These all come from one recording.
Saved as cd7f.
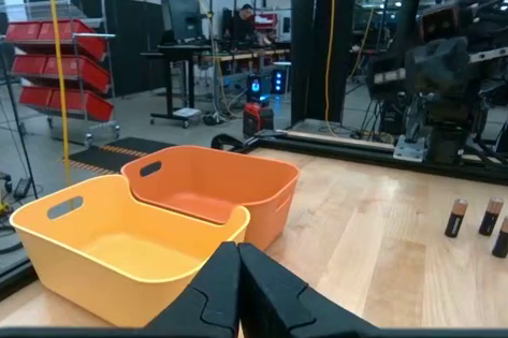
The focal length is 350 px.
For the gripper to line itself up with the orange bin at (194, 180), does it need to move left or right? left
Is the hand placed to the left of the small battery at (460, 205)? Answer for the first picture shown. Yes.
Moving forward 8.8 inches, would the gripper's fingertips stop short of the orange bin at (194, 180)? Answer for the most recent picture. Yes.
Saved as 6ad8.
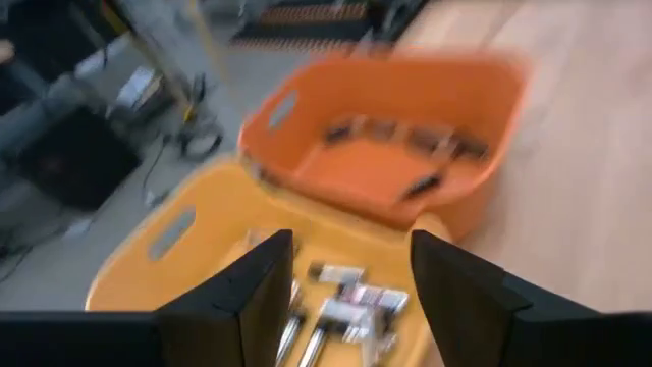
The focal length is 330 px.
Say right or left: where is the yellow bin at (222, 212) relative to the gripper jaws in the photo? left
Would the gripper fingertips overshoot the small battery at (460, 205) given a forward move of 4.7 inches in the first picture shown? No.
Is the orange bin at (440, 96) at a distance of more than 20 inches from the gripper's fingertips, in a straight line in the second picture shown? No.
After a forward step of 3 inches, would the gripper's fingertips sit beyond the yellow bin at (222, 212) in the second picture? No.
